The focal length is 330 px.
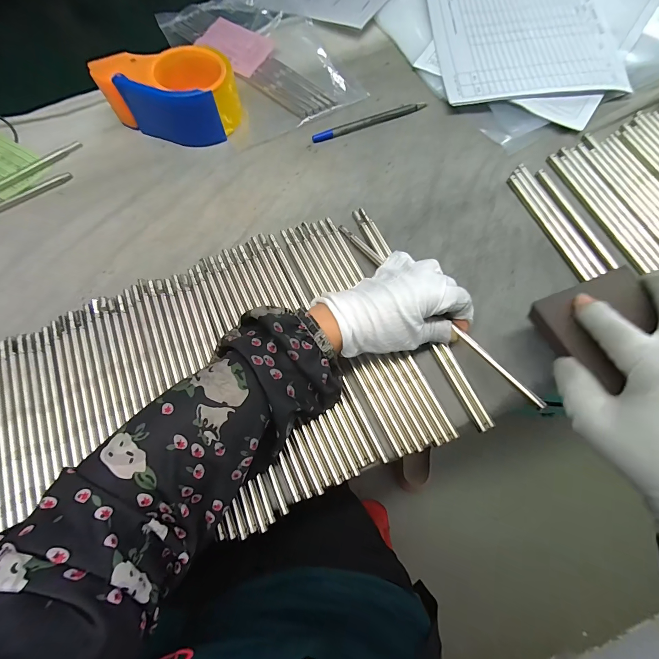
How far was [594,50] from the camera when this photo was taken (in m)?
0.395

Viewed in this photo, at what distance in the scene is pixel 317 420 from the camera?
0.274 m

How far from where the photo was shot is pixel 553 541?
0.932 meters

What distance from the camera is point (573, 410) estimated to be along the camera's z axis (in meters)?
0.206

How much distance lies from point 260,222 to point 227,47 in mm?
271

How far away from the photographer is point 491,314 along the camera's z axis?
0.305 metres

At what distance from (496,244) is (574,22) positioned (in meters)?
0.342

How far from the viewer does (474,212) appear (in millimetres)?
339

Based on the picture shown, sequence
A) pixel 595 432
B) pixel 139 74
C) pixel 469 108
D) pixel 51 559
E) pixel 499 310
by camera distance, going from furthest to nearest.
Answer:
pixel 469 108
pixel 139 74
pixel 499 310
pixel 595 432
pixel 51 559

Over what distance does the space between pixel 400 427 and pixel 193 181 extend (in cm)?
34.2

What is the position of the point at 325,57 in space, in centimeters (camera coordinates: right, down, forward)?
(-0.6, -35.1, 42.4)

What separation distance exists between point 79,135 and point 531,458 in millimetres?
1251

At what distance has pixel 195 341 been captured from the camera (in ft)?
0.993

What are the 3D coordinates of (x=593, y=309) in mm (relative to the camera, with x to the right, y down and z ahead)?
(178, -13, 221)

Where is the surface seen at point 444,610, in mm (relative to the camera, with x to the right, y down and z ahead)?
(328, 801, 934)

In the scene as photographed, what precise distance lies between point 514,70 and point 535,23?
0.095 meters

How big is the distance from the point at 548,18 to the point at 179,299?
0.569m

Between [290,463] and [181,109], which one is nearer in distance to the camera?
[290,463]

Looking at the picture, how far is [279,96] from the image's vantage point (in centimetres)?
40.2

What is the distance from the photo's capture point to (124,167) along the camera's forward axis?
0.385 m

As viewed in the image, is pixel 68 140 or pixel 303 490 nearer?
pixel 303 490

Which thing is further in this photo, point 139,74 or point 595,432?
point 139,74

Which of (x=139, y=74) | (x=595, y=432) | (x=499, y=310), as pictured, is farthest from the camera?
(x=139, y=74)
